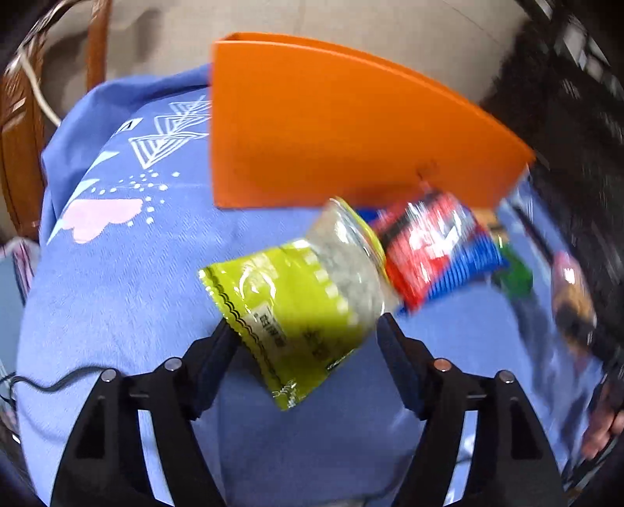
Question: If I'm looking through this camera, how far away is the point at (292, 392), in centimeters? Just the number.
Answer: 10.2

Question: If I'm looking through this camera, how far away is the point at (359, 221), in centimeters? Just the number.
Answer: 13.5

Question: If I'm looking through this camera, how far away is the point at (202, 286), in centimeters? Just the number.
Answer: 13.0

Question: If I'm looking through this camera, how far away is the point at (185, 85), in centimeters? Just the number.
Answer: 29.3

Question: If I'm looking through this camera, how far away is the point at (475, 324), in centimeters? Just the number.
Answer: 15.4

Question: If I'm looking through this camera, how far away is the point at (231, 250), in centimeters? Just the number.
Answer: 14.9

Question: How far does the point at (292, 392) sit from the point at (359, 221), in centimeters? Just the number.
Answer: 9.8

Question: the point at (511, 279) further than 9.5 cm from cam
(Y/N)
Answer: Y

